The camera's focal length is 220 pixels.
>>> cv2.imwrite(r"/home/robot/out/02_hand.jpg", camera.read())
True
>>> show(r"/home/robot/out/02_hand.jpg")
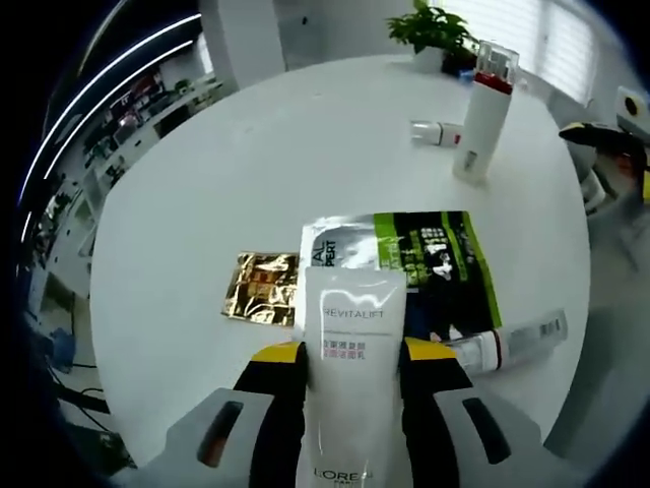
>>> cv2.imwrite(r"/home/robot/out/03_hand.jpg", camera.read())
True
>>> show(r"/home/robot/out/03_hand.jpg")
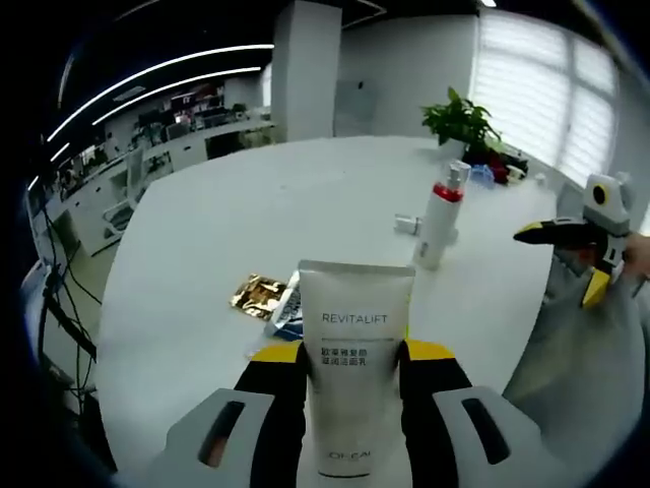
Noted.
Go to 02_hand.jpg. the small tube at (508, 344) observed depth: 10 centimeters
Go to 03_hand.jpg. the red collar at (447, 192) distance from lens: 24 centimeters
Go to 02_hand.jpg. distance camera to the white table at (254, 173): 25 centimeters
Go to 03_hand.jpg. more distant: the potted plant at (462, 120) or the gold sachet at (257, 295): the potted plant
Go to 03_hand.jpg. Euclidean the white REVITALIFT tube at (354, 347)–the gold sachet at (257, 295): 20 centimeters
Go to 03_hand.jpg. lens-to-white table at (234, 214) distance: 42 centimeters
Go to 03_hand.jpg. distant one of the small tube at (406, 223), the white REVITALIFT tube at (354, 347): the small tube
